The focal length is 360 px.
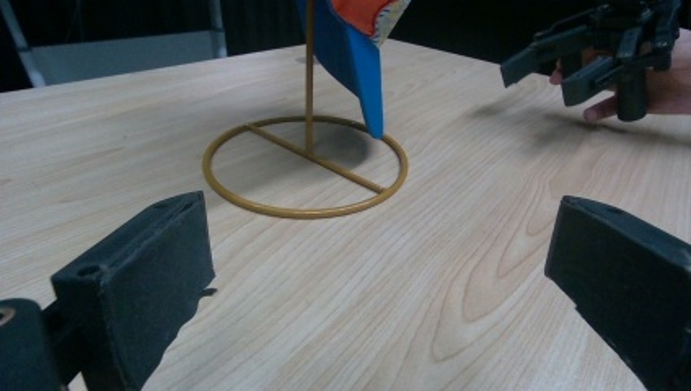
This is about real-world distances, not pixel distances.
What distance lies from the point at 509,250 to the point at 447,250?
3.8 cm

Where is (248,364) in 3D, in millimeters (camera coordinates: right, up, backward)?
(-40, -69, -144)

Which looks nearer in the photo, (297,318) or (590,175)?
(297,318)

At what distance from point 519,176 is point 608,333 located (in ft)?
0.777

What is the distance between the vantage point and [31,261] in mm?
181

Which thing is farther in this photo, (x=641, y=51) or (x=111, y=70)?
(x=111, y=70)

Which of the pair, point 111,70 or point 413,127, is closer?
point 413,127

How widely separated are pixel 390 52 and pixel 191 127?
41.2 centimetres

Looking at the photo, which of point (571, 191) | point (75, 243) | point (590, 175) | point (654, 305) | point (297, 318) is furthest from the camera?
point (590, 175)

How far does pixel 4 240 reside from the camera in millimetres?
192

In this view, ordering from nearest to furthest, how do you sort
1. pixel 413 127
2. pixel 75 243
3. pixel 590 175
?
pixel 75 243 < pixel 590 175 < pixel 413 127

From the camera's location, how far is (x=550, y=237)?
0.224 m

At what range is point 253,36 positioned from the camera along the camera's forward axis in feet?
7.647

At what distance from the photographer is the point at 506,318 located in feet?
0.557

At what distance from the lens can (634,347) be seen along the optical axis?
6.5 cm

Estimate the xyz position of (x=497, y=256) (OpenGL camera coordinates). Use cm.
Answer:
(8.9, -3.5, -20.6)

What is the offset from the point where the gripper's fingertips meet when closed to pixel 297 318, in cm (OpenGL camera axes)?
(-3.2, -4.9, -4.9)

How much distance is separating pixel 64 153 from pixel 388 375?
0.289 meters

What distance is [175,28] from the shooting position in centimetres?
187.1

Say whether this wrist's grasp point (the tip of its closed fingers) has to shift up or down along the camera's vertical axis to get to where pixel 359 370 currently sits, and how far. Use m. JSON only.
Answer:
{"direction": "down", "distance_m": 0.064}

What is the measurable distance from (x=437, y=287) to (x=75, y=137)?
31.2cm

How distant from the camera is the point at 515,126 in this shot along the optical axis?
0.376m

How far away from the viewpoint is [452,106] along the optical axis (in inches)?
16.34

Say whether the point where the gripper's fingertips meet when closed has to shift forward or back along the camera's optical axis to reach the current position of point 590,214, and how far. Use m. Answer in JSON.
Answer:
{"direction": "back", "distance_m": 0.039}

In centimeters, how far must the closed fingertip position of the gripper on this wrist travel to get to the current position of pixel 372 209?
12.4

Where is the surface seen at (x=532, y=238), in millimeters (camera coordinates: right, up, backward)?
(117, -27, -222)

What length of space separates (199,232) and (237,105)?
1.043ft
